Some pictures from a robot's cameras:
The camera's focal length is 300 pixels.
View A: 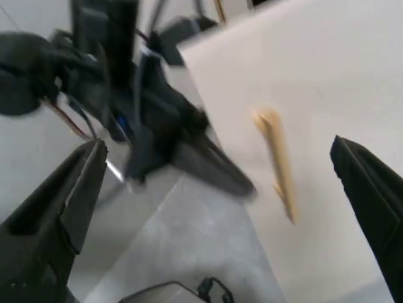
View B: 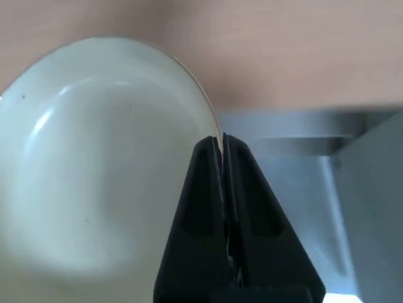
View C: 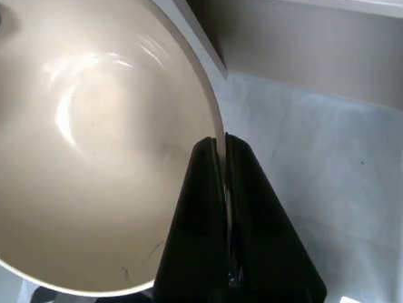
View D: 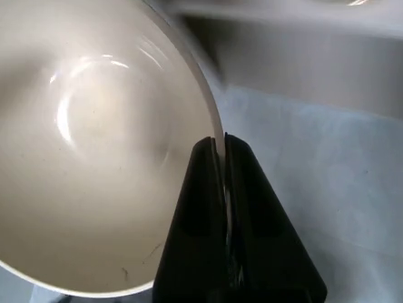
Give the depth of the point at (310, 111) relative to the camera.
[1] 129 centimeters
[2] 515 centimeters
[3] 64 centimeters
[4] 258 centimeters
[3]

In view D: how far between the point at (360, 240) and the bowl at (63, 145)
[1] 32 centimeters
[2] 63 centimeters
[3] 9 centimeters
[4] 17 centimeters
[2]

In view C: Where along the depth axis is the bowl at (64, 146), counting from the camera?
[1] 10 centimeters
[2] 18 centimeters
[2]

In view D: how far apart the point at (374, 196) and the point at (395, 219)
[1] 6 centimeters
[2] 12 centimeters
[1]

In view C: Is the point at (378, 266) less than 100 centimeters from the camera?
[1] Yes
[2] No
[1]

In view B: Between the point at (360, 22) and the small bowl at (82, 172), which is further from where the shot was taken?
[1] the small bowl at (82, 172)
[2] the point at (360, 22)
[2]

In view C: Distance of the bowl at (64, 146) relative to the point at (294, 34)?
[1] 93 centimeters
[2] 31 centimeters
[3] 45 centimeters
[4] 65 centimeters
[3]

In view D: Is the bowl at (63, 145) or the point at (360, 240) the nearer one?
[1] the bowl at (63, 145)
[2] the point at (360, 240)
[1]

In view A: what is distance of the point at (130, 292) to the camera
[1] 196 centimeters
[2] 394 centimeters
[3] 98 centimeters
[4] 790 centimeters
[3]

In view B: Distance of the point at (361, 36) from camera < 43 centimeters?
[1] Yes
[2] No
[1]

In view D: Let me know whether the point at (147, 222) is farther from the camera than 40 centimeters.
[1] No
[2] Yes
[1]

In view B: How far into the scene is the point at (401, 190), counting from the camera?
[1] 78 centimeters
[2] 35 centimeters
[2]

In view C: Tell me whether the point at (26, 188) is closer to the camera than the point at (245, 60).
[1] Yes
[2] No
[1]

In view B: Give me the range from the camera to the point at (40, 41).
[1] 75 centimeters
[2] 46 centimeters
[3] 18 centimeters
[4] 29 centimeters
[4]

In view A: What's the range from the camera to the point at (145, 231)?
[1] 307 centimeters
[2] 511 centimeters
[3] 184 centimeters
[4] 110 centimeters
[4]

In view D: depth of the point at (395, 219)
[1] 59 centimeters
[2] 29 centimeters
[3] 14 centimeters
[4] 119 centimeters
[1]

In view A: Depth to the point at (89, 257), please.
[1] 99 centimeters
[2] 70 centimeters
[1]

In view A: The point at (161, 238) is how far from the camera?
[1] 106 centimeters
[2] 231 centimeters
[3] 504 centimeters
[1]

